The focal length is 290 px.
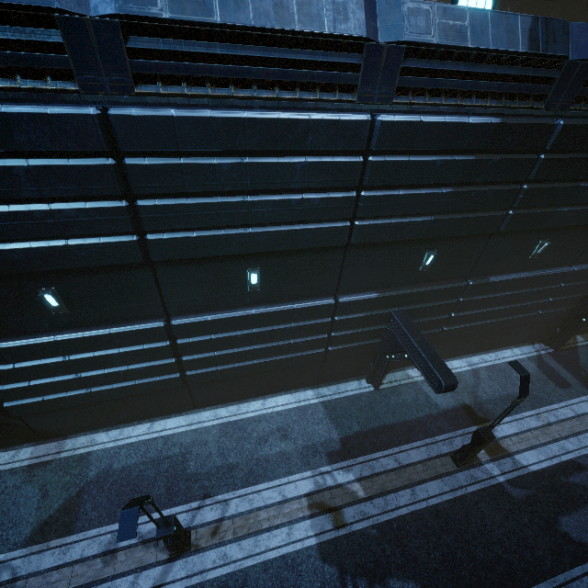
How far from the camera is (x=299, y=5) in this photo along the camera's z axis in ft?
20.2

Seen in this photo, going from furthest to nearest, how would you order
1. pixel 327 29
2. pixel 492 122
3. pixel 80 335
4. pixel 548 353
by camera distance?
pixel 548 353 > pixel 80 335 > pixel 492 122 > pixel 327 29

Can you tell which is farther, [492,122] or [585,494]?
[585,494]

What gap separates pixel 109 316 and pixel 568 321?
891 inches

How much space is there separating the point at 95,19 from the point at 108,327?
7587mm

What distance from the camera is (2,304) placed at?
26.3 ft

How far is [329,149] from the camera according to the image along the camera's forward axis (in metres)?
7.40

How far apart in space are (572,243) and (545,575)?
12628mm

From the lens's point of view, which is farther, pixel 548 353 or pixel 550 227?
pixel 548 353

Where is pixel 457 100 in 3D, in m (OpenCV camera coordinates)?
(4.39, -5.20, 7.91)

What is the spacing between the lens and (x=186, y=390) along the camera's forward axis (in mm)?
12445

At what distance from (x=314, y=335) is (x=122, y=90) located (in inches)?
376

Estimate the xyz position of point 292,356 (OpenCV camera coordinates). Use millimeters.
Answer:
(-59, 2682, 12531)

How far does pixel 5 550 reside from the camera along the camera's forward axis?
31.3ft

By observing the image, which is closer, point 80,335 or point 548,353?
point 80,335

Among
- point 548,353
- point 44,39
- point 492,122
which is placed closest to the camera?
point 44,39

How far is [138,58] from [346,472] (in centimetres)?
1444

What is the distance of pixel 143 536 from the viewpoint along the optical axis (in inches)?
396

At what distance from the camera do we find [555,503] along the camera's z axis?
1155cm

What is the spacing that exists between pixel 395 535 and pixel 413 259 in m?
9.94

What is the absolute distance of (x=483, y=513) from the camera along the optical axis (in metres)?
11.2

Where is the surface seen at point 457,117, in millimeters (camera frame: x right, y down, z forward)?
(4331, -4697, 7809)

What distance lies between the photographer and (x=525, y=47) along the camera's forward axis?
300 inches
